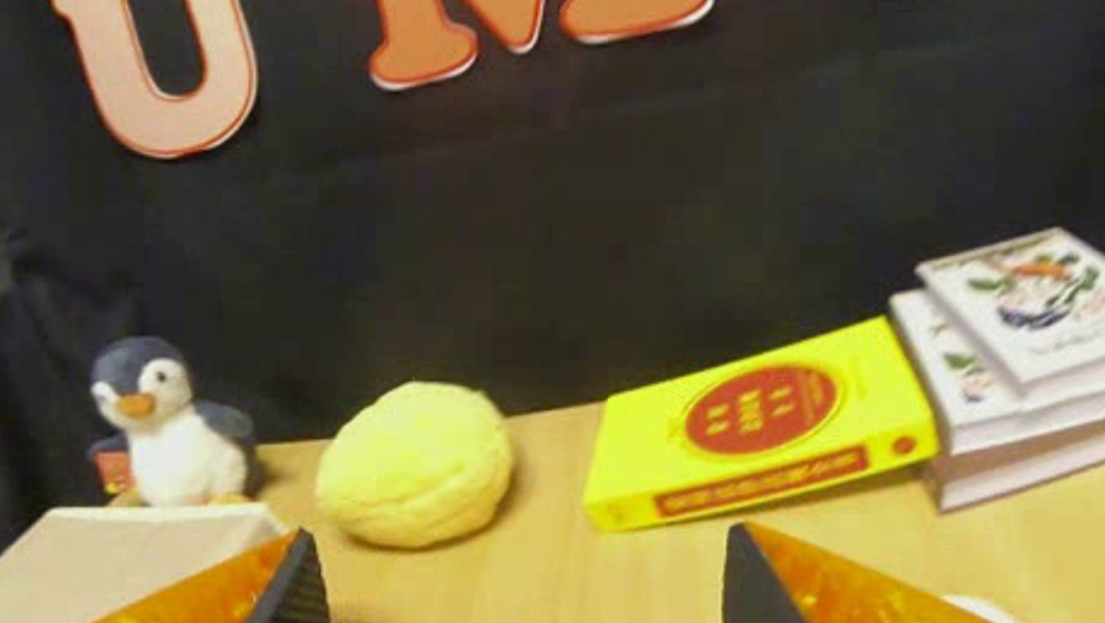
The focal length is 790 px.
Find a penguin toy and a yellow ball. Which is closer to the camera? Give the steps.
Penguin toy: pixel (186, 435), depth ≈ 69.4 cm
Yellow ball: pixel (411, 484), depth ≈ 57.7 cm
Comparison: 57.7 < 69.4
Closer: yellow ball
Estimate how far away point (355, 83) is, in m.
0.861
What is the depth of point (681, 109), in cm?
79.7
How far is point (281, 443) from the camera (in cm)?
88.7
